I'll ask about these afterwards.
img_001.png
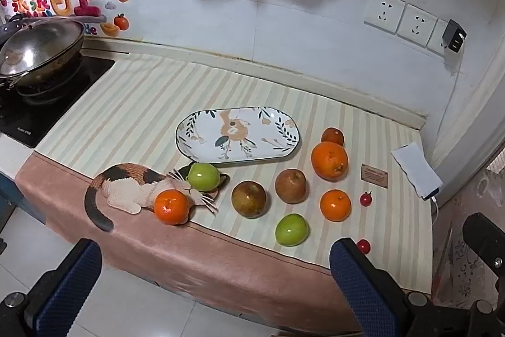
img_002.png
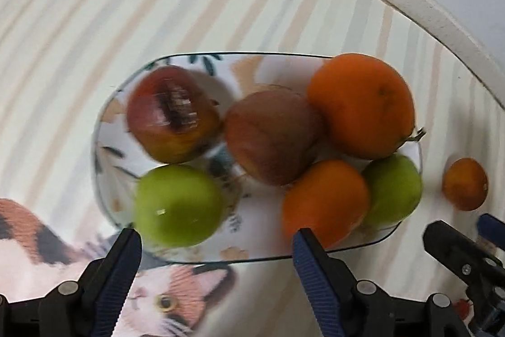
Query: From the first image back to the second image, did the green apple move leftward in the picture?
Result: yes
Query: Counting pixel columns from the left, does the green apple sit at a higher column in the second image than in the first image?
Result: no
